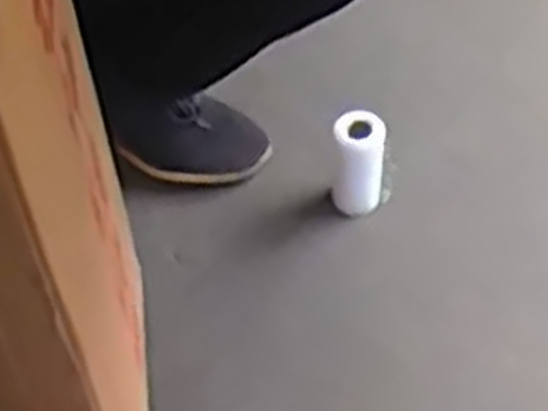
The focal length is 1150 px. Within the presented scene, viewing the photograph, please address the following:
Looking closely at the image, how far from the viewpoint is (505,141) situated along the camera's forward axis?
124.2 centimetres

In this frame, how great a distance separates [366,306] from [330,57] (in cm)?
26.4

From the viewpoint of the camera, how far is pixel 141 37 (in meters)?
1.063

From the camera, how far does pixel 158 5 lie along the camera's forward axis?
3.429 ft

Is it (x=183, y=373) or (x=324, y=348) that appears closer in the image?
(x=183, y=373)

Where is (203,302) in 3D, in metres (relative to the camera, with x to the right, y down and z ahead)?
(-0.064, 0.088, 1.035)

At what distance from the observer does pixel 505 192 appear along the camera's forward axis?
121.4 centimetres

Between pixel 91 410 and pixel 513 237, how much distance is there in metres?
0.622

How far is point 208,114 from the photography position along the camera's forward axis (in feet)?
3.764

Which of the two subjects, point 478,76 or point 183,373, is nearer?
point 183,373

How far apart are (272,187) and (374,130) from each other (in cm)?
14.3

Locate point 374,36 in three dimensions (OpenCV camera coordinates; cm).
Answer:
(10.4, -17.6, 120.6)

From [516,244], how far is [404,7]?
0.909ft

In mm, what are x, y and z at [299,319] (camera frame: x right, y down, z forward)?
(27, 121, 1211)

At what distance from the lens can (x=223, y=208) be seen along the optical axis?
3.849 ft

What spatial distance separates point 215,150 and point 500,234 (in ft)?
1.032

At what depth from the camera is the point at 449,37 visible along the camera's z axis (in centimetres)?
124.0

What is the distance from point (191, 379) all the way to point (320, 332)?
8.26 inches

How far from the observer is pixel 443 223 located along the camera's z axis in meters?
1.200

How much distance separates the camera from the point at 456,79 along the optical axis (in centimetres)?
124.4

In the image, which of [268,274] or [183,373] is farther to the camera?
[268,274]
